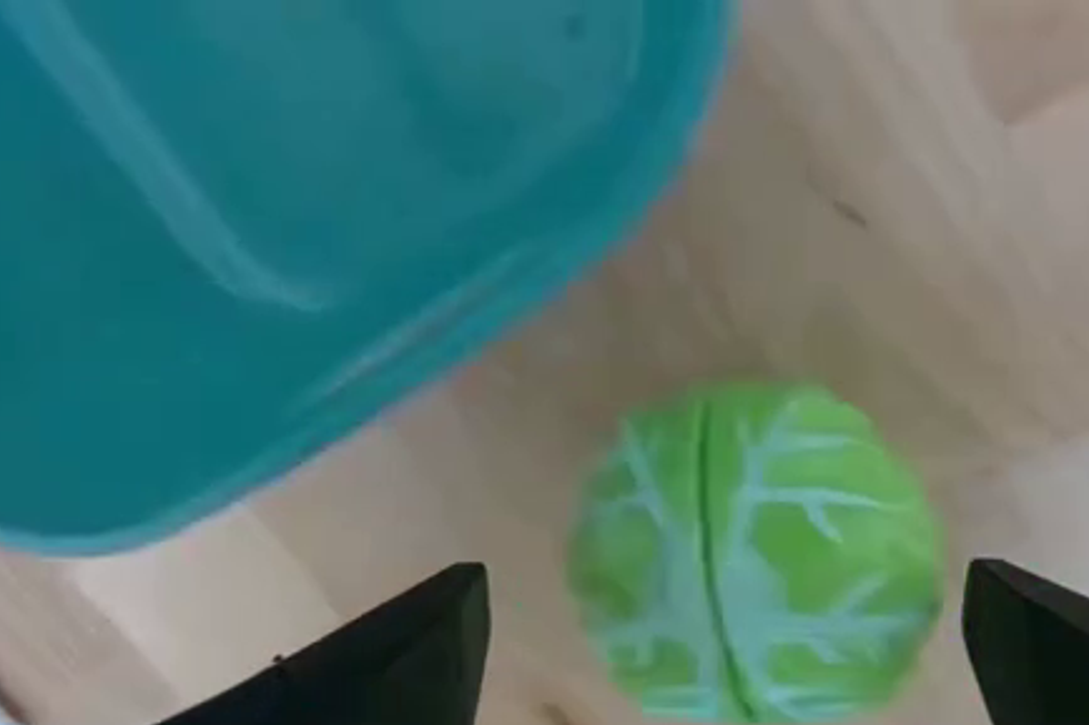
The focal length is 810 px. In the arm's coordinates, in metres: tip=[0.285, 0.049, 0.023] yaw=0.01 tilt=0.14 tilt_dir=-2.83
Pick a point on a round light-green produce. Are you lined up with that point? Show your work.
Round light-green produce: pixel (756, 543)
Going straight down, the gripper lands at: (723, 593)
Offset right in the image ≈ 0.004 m
Offset up in the image ≈ 0.008 m
Image right, in the arm's axes = (cos(yaw), sin(yaw)) = (cos(0.01), sin(0.01)) = (1.000, 0.010)
Image up, in the arm's axes = (-sin(yaw), cos(yaw)) = (-0.010, 1.000)
Move = offset right × image right + offset up × image up = 0.004 × (1.000, 0.010) + 0.008 × (-0.010, 1.000) = (0.004, 0.008) m
Goal = tip + move = (0.285, 0.049) + (0.004, 0.008) = (0.289, 0.057) m
Length of the move = √(0.004² + 0.008²) = 0.009 m
Lined up (within 0.02 m)? 0.009 < 0.02, so yes
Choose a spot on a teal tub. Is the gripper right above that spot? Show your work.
Teal tub: pixel (209, 209)
Going straight down, the gripper lands at: (723, 593)
Offset right in the image ≈ -0.082 m
Offset up in the image ≈ 0.046 m
Image right, in the arm's axes = (cos(yaw), sin(yaw)) = (cos(0.01), sin(0.01)) = (1.000, 0.010)
Image up, in the arm's axes = (-sin(yaw), cos(yaw)) = (-0.010, 1.000)
Move = offset right × image right + offset up × image up = -0.082 × (1.000, 0.010) + 0.046 × (-0.010, 1.000) = (-0.082, 0.045) m
Goal = tip + move = (0.285, 0.049) + (-0.082, 0.045) = (0.203, 0.094) m
Length of the move = √((-0.082)² + 0.045²) = 0.094 m
Lined up (within 0.02 m)? 0.094 ≥ 0.02, so no
